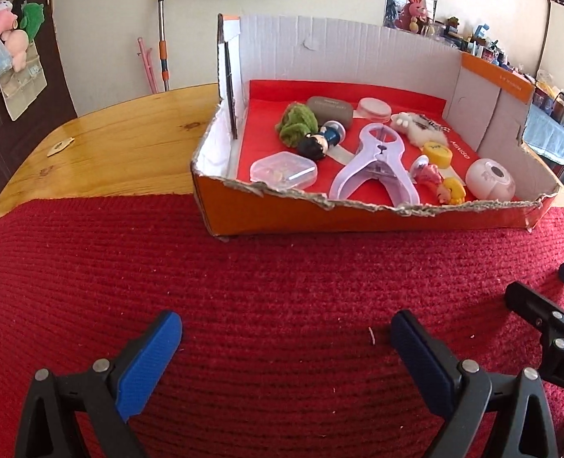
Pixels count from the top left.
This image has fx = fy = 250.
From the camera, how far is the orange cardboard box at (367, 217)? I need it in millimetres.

111 millimeters

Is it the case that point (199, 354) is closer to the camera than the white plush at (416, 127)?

Yes

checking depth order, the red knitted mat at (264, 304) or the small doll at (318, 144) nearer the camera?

The red knitted mat

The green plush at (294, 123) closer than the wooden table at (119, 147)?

Yes

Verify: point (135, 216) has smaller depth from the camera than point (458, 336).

No

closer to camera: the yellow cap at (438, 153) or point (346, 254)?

Point (346, 254)

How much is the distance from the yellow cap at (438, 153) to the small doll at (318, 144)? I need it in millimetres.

117 millimeters

